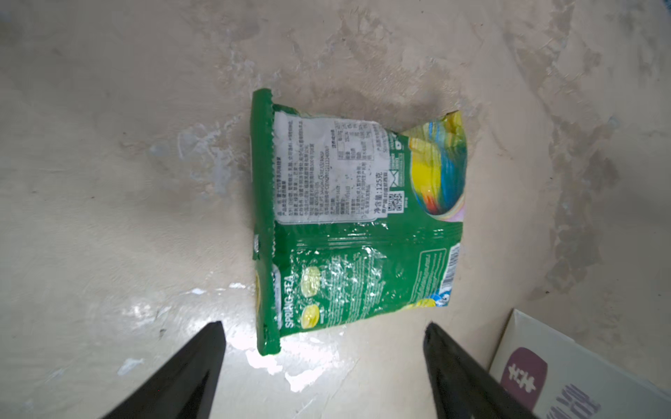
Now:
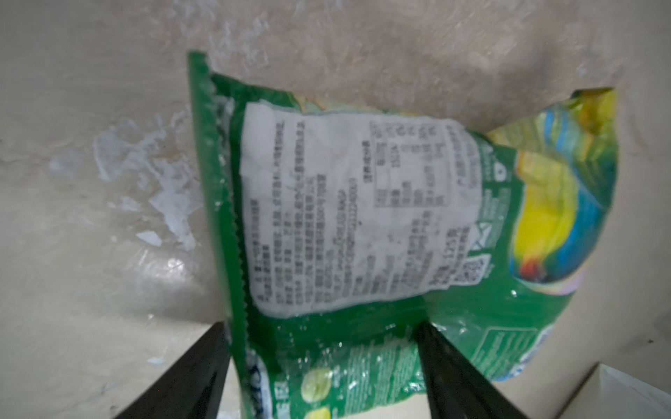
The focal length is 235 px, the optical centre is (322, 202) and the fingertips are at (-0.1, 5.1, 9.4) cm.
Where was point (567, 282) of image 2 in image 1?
[452, 213]
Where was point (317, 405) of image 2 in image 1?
[311, 301]
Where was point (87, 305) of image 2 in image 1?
[157, 244]
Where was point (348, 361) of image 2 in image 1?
[331, 268]
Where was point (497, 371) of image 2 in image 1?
[430, 287]
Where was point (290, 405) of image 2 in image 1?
[293, 297]
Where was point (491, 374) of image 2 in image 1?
[428, 291]
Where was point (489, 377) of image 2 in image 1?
[427, 294]
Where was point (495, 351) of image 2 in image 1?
[427, 270]
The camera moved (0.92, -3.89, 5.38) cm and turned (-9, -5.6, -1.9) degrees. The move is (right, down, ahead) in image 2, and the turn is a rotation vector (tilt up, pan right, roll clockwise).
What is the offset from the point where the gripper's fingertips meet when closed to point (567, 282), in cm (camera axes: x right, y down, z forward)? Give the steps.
In image 1: (452, 213)
Lens distortion: small
Without the rotation = (452, 213) rotated by (9, 5.6, 1.9) degrees = (485, 180)
Shift in y = 180 - 282 = -102 px
Pixels from centre = 180 - 202 = -22 px
Depth = (focal length * move down - pixels from centre * move ahead) / shift = (235 * (-3.89) - (-22) * 5.38) / (-102) = (-914.15 - (-118.36)) / (-102) = -795.79 / (-102) = 7.8 cm
Right of the camera ~ 8.2 cm
Down from the camera ~ 2.5 cm
From the fingertips = (right, down, depth) - fingertips = (8.2, 2.5, 7.8) - (-0.1, 5.1, 9.4) = (8.3, -2.6, -1.6) cm
Would the fingertips close on that exact spot? no
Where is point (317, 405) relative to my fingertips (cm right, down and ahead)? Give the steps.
In image 1: (311, 301)
Lens distortion: small
Without the rotation = (311, 301) rotated by (9, 5.6, 1.9) degrees = (331, 260)
Shift in y = 260 - 405 = -145 px
Pixels from centre = 260 - 202 = 58 px
Depth = (focal length * move down - pixels from centre * move ahead) / shift = (235 * (-3.89) - 58 * 5.38) / (-145) = (-914.15 - 312.04) / (-145) = -1226.19 / (-145) = 8.5 cm
Right of the camera ~ -0.1 cm
Down from the camera ~ 6.9 cm
From the fingertips = (right, down, depth) - fingertips = (-0.1, 6.9, 8.5) - (-0.1, 5.1, 9.4) = (0.0, 1.8, -0.9) cm
Would the fingertips close on that exact spot? maybe
